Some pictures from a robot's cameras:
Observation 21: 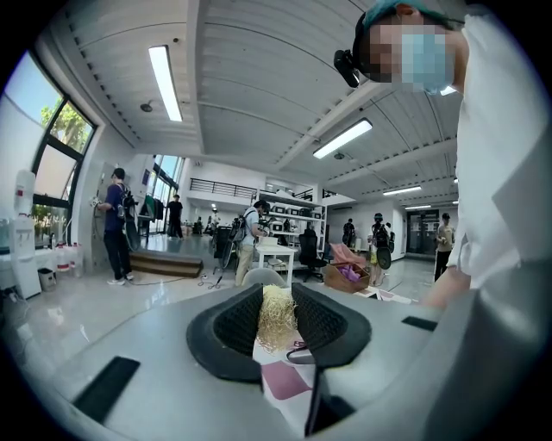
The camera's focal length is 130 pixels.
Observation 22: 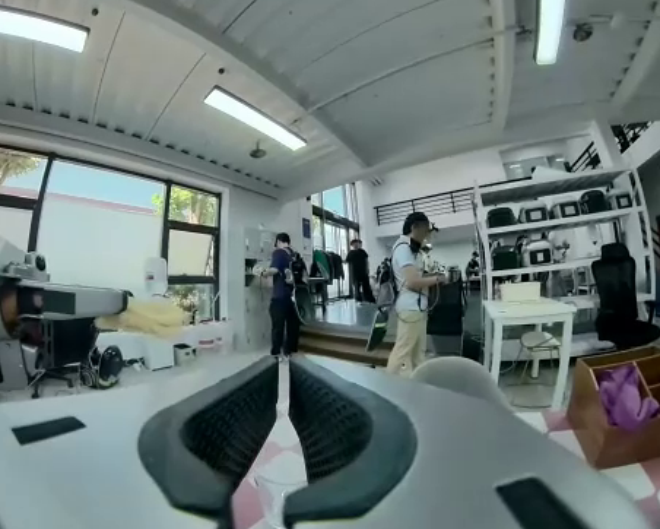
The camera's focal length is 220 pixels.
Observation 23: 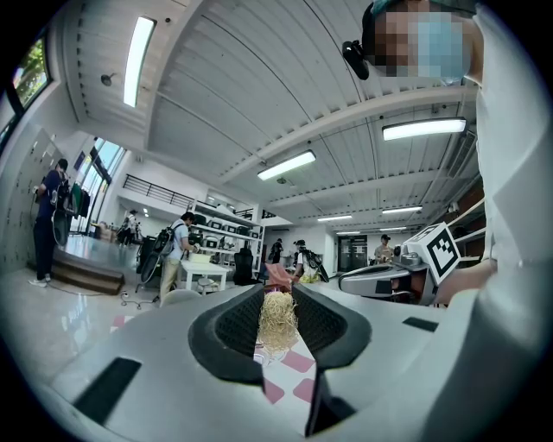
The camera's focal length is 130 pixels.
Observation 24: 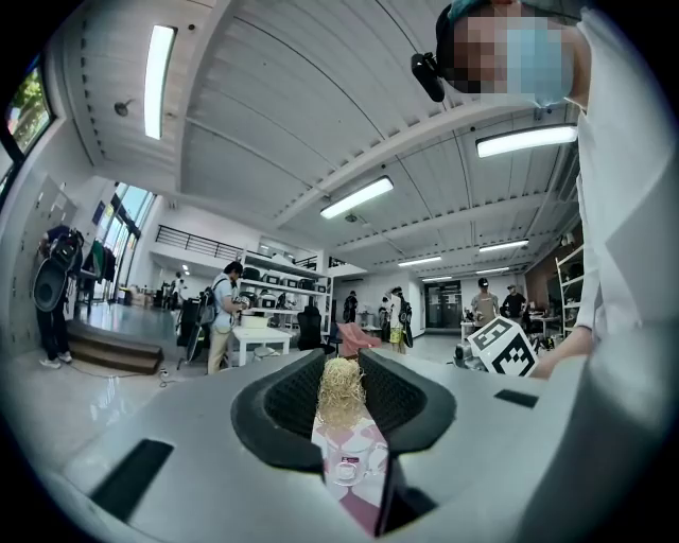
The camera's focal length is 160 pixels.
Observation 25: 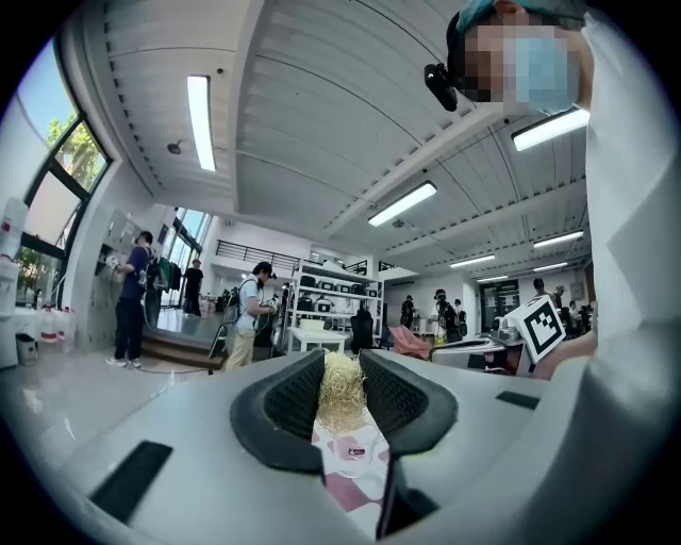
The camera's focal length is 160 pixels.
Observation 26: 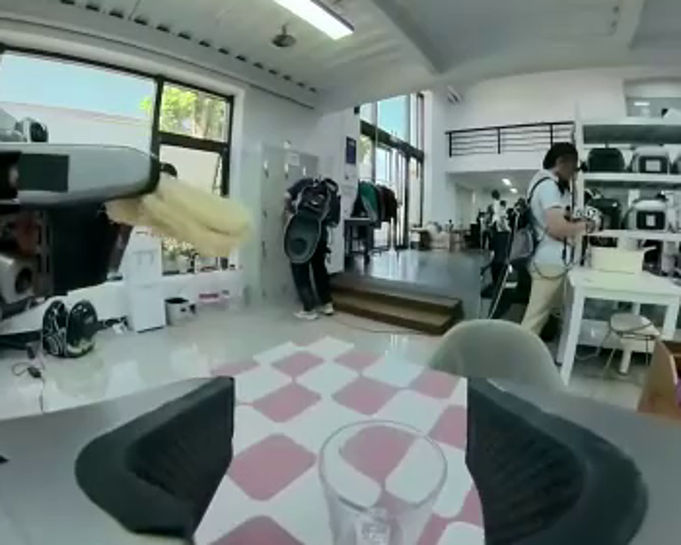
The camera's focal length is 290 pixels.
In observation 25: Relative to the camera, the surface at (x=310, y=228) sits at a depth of 3.48 meters.
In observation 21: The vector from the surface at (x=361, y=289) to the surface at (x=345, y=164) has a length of 3.34 meters.
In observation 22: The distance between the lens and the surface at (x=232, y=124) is 2.12 meters.
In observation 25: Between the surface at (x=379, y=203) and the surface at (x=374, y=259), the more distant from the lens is the surface at (x=374, y=259).
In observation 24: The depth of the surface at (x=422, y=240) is 3.74 meters.
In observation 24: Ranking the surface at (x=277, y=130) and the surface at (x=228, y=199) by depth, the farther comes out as the surface at (x=228, y=199).
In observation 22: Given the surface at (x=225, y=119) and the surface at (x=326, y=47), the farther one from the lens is the surface at (x=225, y=119).
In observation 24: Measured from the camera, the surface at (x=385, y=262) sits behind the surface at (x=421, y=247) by 1.31 meters.
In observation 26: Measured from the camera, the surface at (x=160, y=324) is 2.57 meters away.
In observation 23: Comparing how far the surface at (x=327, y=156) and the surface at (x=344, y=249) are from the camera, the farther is the surface at (x=344, y=249).
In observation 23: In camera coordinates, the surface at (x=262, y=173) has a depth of 2.38 meters.
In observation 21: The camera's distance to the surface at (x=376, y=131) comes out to 1.69 meters.
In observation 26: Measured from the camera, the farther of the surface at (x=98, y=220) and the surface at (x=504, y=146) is the surface at (x=504, y=146).
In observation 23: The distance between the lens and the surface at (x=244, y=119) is 1.63 meters.
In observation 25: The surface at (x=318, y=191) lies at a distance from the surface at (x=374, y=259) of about 2.45 meters.
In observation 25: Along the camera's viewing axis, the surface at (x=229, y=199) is 2.59 meters out.
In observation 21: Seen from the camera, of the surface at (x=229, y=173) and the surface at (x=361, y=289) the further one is the surface at (x=229, y=173).
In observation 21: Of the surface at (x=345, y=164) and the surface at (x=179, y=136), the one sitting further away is the surface at (x=345, y=164).
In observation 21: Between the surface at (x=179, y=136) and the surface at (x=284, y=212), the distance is 3.01 meters.
